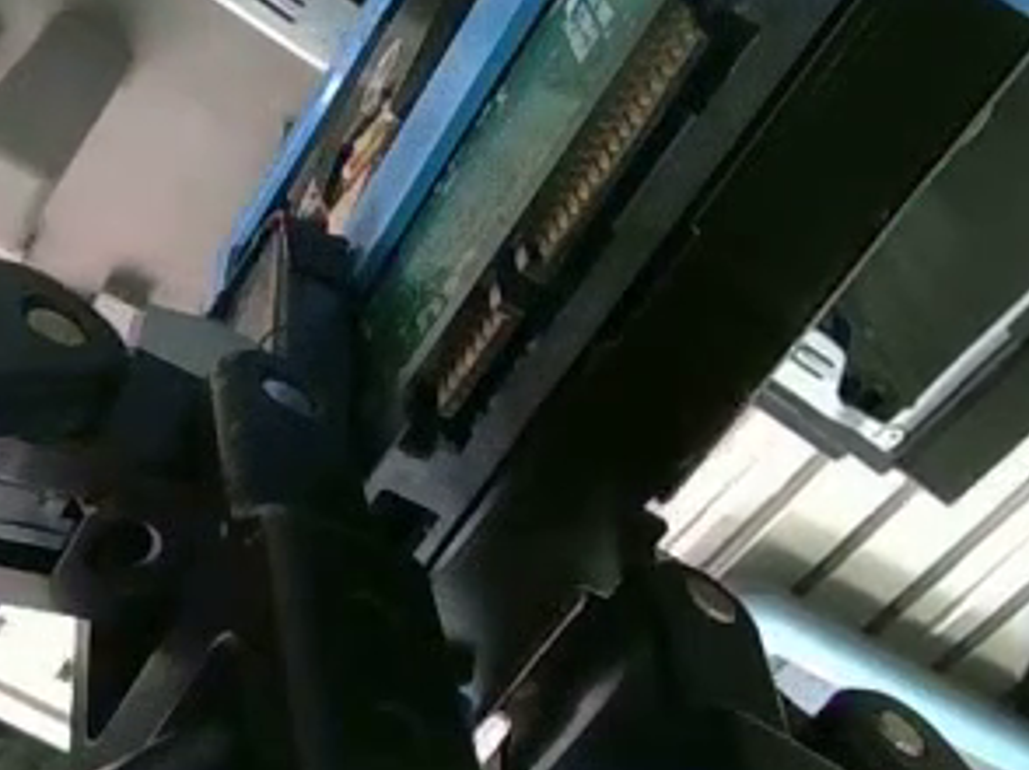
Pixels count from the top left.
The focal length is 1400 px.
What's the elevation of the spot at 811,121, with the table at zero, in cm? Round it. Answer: 38 cm
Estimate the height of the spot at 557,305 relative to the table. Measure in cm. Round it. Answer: 38 cm
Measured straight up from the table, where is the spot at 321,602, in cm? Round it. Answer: 42 cm
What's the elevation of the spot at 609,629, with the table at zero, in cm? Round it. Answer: 39 cm
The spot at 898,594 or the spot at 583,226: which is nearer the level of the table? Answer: the spot at 898,594
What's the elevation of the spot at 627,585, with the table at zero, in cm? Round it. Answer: 38 cm
